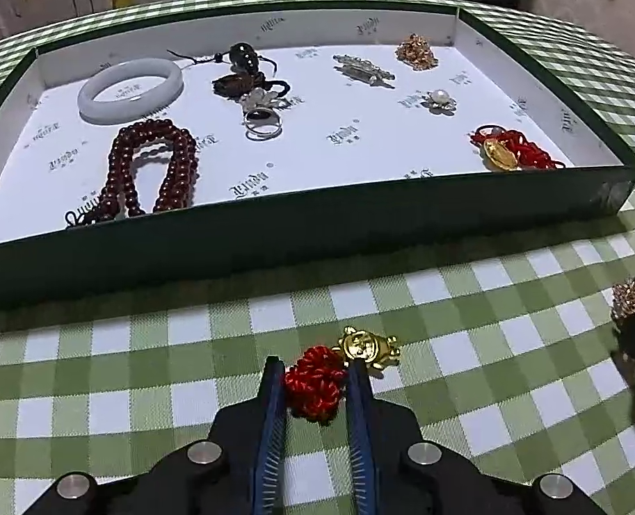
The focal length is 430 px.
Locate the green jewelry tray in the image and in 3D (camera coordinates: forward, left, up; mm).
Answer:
(247, 235), at (141, 23, 7)

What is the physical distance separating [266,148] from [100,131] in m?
0.10

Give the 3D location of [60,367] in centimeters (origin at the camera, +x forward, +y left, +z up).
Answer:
(12.7, 9.0, -3.8)

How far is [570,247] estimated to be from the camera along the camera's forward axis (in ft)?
0.57

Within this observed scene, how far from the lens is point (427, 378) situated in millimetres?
133

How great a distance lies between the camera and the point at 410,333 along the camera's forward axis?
0.14 metres

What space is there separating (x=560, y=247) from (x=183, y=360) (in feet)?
0.54

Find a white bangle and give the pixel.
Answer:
(130, 89)

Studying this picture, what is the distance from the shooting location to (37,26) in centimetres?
85.9

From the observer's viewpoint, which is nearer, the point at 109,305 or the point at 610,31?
the point at 109,305

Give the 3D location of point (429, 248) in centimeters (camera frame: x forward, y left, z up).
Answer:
(17.0, -4.5, 0.4)

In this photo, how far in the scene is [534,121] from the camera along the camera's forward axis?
24.3 centimetres

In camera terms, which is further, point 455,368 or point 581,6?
point 581,6

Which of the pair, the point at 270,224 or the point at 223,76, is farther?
the point at 223,76

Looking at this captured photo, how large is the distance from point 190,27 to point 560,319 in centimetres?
28.7

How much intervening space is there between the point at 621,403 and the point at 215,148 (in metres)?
0.21

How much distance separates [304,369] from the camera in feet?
0.42

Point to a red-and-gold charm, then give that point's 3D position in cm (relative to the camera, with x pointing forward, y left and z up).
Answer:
(316, 374), at (12.7, 0.0, -3.5)

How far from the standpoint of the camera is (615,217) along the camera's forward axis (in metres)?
0.19

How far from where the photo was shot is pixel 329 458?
0.378 feet
